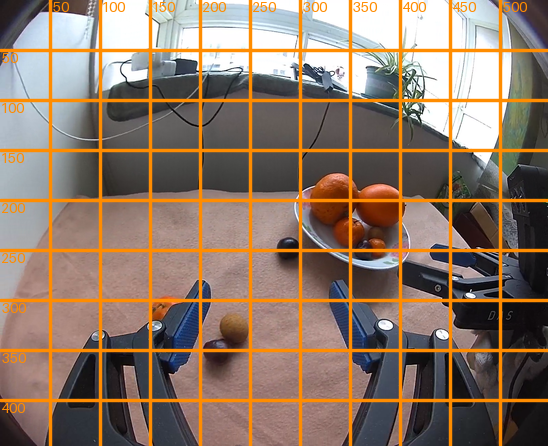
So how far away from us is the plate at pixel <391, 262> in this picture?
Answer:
around 225 mm
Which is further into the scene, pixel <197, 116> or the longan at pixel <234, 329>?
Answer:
pixel <197, 116>
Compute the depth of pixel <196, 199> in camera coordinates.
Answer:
around 313 mm
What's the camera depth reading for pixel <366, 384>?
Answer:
around 137 mm
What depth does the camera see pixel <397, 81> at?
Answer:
around 381 mm
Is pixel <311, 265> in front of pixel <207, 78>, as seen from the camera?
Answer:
yes
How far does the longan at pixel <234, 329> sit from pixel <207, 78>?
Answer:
around 427 mm
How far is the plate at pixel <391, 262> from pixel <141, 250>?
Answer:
around 307 mm
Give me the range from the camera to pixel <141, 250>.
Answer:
around 225 mm
